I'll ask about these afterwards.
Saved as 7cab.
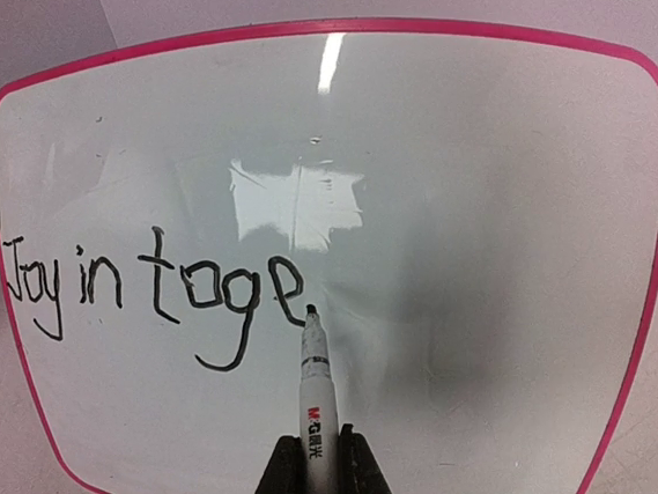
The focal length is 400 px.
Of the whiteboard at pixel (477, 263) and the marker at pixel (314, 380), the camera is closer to the marker.
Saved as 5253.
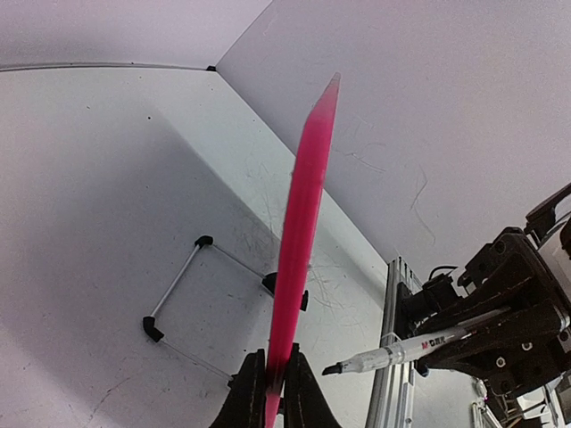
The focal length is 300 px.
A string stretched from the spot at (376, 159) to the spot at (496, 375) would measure 0.639m.
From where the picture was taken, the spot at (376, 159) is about 0.721m away.
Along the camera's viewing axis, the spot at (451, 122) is 0.628m out.
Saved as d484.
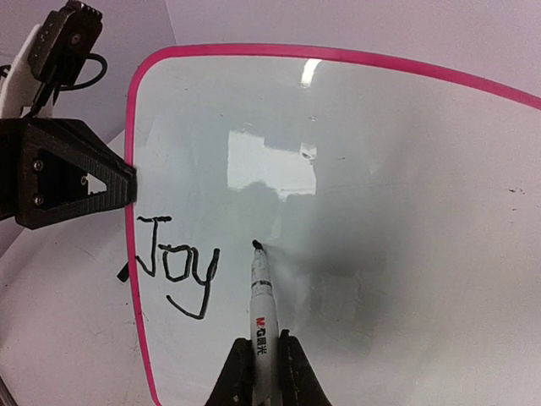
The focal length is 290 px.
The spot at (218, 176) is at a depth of 0.137m.
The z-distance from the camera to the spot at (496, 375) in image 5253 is 0.134m.
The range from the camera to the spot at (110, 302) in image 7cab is 0.180m.
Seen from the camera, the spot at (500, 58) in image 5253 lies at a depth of 0.530m.
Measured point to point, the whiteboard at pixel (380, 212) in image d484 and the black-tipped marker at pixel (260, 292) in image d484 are 0.063m apart.
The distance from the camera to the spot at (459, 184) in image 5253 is 0.663m.
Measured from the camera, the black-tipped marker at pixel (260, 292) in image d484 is 0.114m away.
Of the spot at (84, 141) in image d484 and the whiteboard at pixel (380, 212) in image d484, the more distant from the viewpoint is the spot at (84, 141) in image d484.
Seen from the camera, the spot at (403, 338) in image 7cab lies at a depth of 0.164m.
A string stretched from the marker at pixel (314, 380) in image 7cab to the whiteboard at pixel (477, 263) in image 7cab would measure 0.085m.
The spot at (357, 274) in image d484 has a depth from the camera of 0.134m.
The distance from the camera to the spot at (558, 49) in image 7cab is 0.126m.
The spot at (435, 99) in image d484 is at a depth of 0.105m.
